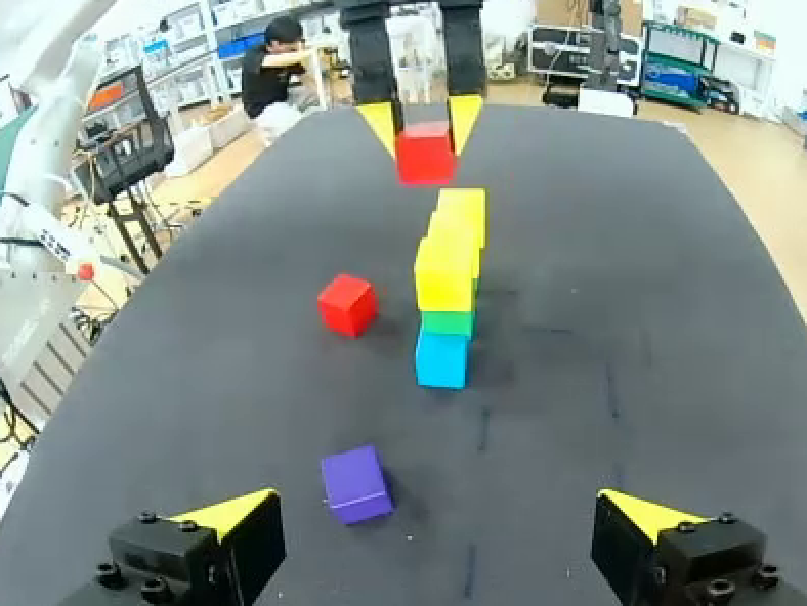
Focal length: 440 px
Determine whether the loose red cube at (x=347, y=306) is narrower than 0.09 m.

yes

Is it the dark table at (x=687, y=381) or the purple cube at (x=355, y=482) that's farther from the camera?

dark table

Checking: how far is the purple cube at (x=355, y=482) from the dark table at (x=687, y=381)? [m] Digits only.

0.226

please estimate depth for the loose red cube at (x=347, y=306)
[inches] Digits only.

11.7

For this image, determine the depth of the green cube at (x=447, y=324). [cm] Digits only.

26.2

